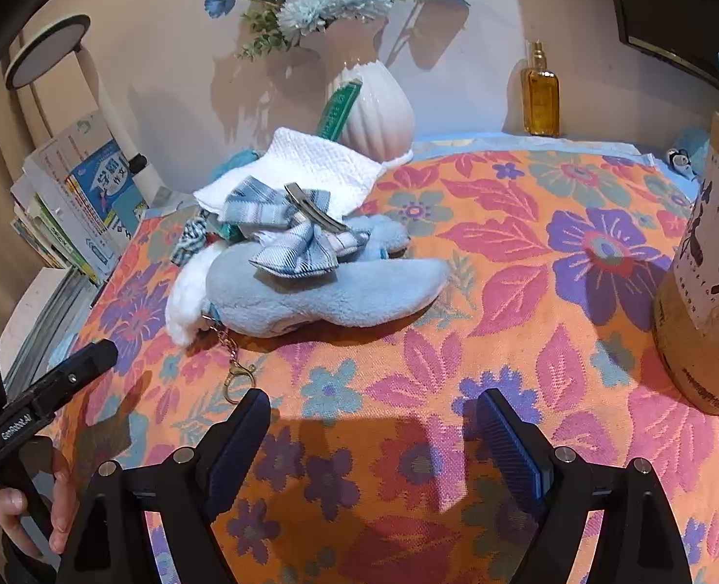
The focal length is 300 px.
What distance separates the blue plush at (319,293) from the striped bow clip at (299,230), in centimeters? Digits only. 3.5
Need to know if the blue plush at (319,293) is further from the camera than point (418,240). Nope.
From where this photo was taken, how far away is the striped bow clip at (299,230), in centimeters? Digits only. 14.5
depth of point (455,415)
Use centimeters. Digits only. 11.8
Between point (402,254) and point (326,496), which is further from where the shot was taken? point (402,254)
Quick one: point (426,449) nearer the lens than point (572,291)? Yep.
